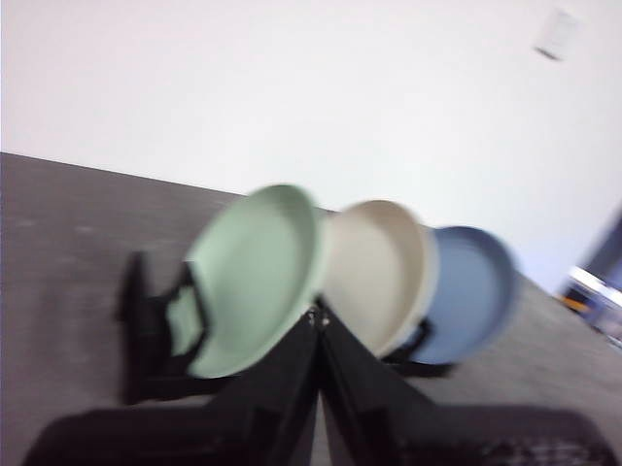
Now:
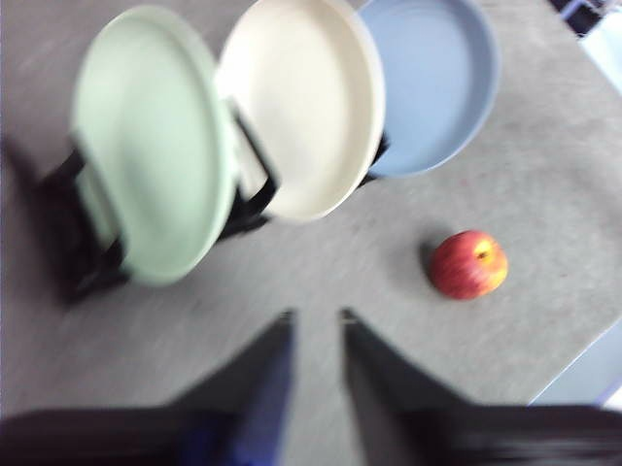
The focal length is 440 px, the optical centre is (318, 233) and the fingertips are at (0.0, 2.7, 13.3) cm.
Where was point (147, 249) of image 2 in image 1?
[215, 359]
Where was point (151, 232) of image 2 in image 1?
[223, 345]
